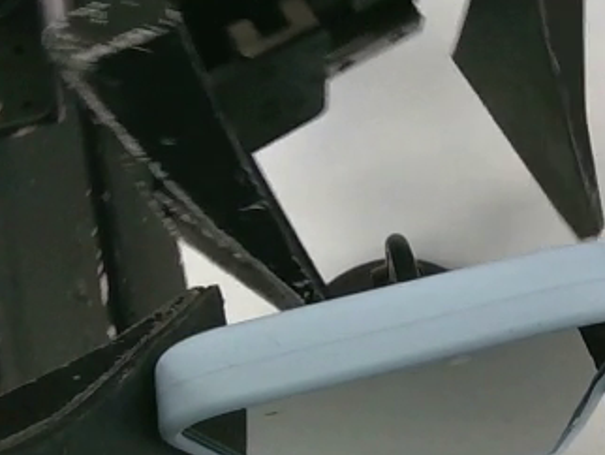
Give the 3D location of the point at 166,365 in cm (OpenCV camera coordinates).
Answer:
(-1.9, 2.0, 10.9)

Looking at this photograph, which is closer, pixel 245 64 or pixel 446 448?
pixel 446 448

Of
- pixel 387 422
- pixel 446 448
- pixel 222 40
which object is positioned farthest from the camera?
pixel 222 40

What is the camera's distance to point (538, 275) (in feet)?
0.323

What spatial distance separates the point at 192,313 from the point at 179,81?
49mm

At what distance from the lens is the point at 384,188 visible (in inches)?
16.34

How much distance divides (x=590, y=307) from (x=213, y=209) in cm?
10.0

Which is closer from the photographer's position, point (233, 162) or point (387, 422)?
point (387, 422)

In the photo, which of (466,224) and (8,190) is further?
(8,190)

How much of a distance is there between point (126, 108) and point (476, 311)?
3.41 inches

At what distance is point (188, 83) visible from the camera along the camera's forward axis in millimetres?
154

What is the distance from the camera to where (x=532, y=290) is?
0.320 feet

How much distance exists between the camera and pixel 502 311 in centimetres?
9.7

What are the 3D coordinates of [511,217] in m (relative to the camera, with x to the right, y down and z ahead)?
(0.117, -0.006, 0.398)

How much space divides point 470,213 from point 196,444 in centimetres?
30.9

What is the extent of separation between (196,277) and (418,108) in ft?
0.522

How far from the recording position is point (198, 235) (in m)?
0.220

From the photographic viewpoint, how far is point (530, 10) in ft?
0.611

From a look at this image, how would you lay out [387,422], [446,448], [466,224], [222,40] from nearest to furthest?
[387,422]
[446,448]
[222,40]
[466,224]

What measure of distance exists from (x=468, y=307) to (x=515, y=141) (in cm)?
14.3

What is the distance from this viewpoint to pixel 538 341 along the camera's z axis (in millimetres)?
100

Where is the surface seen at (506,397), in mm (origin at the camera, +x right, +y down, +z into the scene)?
(36, 30, 125)

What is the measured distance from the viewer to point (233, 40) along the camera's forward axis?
0.190 m
